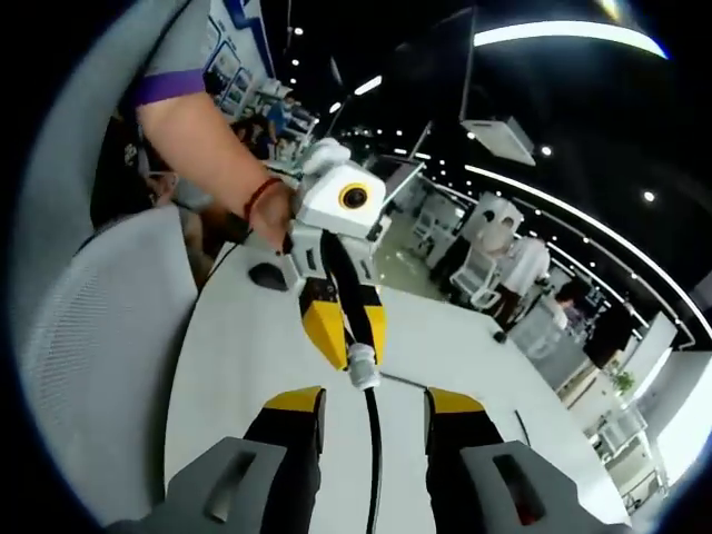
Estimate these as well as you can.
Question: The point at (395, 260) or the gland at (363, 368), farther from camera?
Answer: The point at (395, 260) is farther.

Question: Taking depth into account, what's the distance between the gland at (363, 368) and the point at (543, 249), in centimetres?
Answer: That's roughly 323.9 centimetres.

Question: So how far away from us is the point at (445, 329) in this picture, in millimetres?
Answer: 704 millimetres.

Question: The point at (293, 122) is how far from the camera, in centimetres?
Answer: Estimated at 303.3 centimetres.

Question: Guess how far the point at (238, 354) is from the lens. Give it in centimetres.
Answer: Estimated at 29.4 centimetres.

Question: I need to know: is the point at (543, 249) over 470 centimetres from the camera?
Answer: No

